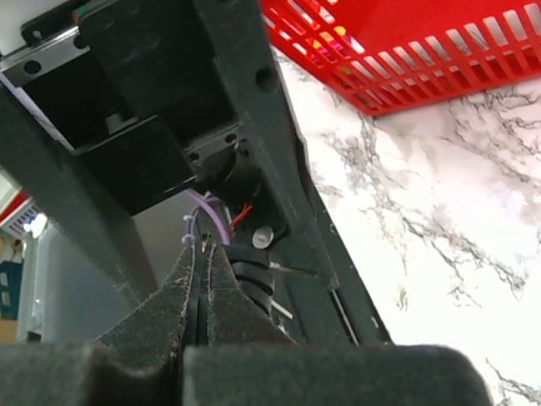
Given point <58, 290> and point <316, 55>, the farther one from the lens is point <58, 290>.
Given point <258, 103> and point <529, 345>, the farther one from the lens is point <529, 345>.
Point <425, 325> has a depth from the camera of 17.4 in.
Point <399, 23> appears at a camera distance of 16.7 in.
The 3D distance between point <258, 103> and point <529, 345> comes to 12.9 in.
